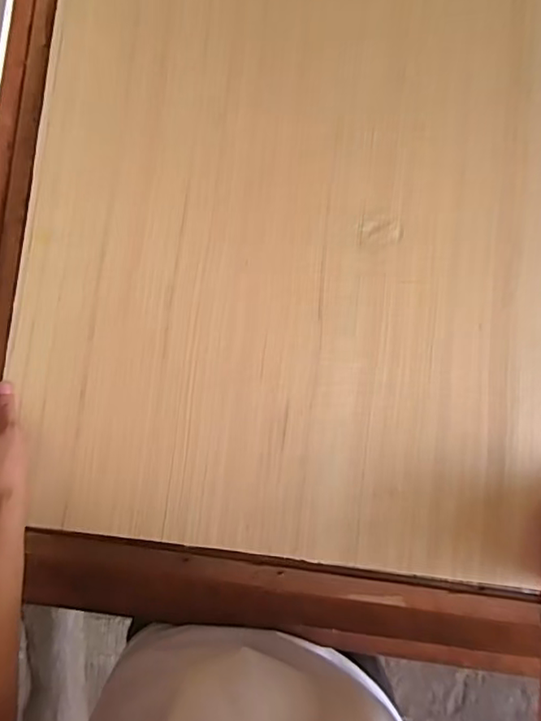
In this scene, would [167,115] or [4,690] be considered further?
[167,115]

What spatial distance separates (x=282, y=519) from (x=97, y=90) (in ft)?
1.670

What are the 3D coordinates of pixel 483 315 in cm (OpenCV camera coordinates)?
(21.8, -4.7, 60.8)

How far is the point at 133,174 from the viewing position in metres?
0.613

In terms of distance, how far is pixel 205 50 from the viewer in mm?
625

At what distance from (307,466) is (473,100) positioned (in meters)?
0.430

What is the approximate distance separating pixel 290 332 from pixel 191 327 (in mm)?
106

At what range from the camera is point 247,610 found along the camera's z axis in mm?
608

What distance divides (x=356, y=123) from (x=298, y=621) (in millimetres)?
533

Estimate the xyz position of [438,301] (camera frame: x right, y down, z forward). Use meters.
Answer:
(0.173, -0.063, 0.613)

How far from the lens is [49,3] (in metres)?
0.636

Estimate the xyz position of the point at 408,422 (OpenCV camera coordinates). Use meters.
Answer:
(0.139, 0.063, 0.601)

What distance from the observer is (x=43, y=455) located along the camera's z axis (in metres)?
0.584

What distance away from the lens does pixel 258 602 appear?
2.002 feet

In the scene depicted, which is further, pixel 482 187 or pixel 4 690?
pixel 482 187

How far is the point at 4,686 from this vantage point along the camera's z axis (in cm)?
43.5

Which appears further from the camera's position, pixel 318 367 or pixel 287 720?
pixel 318 367

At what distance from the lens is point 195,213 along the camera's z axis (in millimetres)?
610

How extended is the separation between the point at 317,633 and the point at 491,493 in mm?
229

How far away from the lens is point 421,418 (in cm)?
60.2

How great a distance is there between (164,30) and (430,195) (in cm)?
35.0
